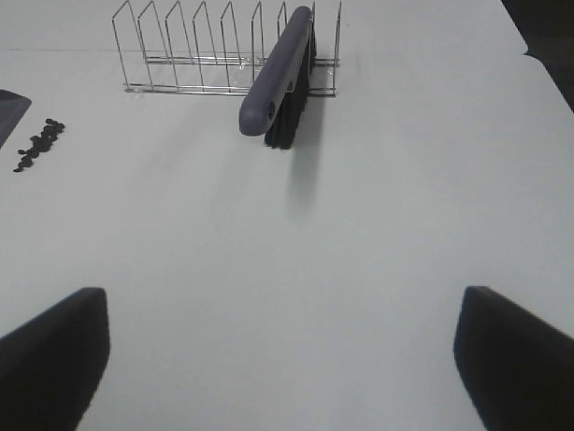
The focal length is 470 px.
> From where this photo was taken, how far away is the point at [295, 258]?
approx. 0.447 m
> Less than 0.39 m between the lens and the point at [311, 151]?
no
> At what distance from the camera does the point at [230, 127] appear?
approx. 0.599 m
